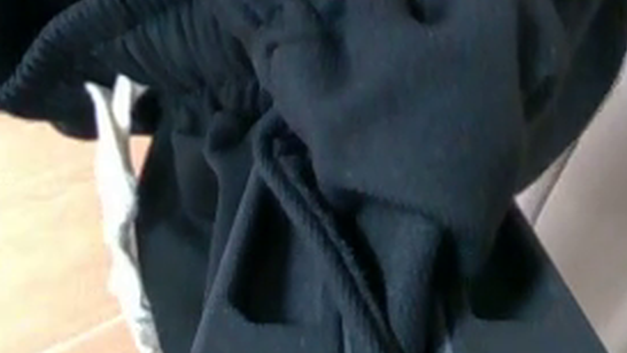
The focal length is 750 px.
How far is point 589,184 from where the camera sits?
3.079 feet

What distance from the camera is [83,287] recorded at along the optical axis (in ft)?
3.90

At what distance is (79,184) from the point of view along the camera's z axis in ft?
4.30

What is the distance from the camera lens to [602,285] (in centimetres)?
104.1

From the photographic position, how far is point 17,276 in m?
1.19
